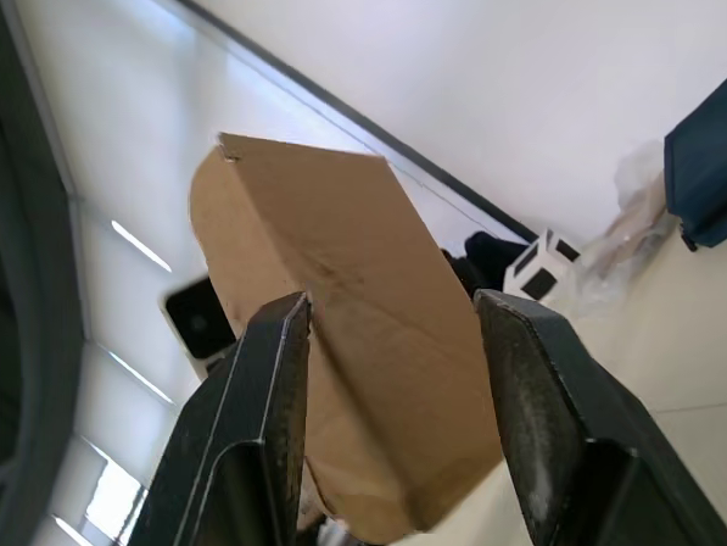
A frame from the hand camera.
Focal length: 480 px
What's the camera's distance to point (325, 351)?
103mm
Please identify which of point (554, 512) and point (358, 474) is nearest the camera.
point (554, 512)
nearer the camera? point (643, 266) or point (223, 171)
point (223, 171)
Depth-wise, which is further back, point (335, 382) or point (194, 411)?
point (335, 382)
